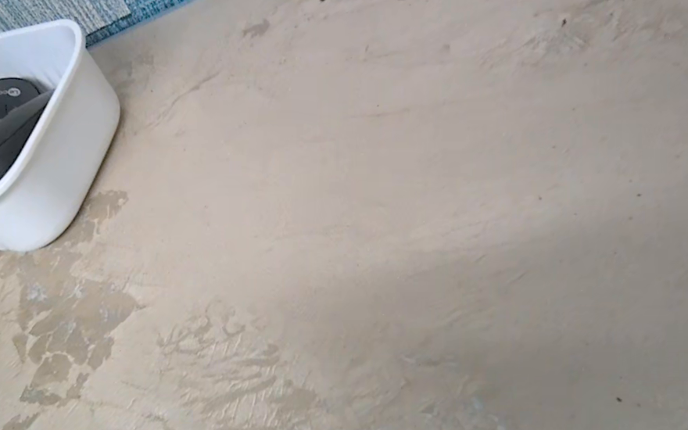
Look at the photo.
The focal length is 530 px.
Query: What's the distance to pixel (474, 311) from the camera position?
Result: 246 mm from the camera.
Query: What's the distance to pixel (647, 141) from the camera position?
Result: 269 mm from the camera.
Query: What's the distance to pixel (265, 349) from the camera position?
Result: 263 mm from the camera.
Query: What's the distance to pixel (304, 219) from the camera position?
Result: 301 mm from the camera.
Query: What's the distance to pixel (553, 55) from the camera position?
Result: 311 mm from the camera.
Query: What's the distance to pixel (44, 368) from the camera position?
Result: 297 mm from the camera.
